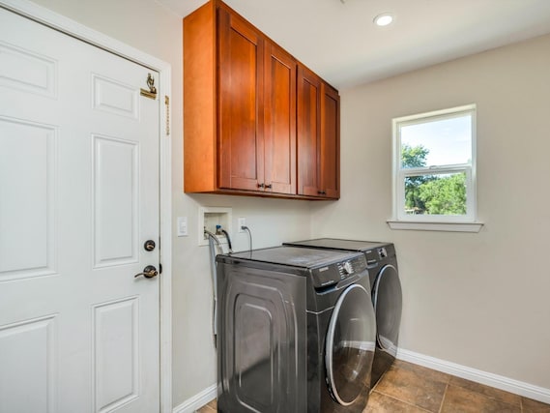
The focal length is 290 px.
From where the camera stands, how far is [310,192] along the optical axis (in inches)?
93.7

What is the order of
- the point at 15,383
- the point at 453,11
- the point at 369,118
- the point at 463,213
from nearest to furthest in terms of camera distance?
the point at 15,383 < the point at 453,11 < the point at 463,213 < the point at 369,118

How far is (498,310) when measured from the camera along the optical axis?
205 centimetres

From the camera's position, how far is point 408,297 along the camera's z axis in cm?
241

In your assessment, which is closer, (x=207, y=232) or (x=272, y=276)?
(x=272, y=276)

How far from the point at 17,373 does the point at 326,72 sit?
104 inches

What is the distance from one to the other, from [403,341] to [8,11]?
10.3 feet

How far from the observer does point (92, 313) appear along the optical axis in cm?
138

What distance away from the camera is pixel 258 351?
155cm

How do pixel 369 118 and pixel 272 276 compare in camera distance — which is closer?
pixel 272 276

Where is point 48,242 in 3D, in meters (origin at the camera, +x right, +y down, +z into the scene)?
(-0.96, 0.15, 1.25)

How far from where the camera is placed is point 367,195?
2645mm

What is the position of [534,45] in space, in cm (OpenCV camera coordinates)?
(174, -108, 193)

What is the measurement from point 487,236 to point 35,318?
2.69 meters

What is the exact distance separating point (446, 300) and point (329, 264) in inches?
53.3

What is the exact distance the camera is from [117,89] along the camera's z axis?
147cm

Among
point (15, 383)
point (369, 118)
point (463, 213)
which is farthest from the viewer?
point (369, 118)

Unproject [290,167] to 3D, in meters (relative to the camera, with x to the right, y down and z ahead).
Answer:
(0.12, -0.29, 2.17)

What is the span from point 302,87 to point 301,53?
0.24m

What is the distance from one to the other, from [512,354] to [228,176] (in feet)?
7.49

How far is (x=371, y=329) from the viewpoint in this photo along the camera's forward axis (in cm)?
174

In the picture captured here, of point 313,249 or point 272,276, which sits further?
point 313,249

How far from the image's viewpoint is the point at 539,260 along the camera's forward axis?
75.3 inches
